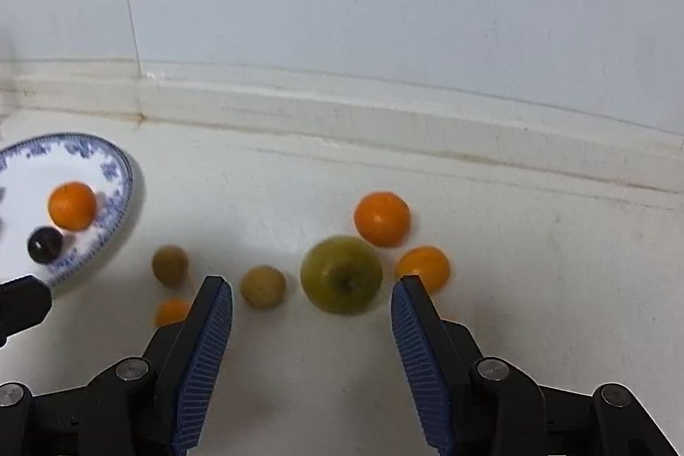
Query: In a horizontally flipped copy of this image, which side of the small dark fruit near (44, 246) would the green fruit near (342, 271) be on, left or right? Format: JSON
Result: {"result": "left"}
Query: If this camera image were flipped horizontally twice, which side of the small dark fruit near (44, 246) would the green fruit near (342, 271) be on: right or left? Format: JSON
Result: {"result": "right"}
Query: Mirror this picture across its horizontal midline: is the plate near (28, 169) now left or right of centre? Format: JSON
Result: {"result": "left"}
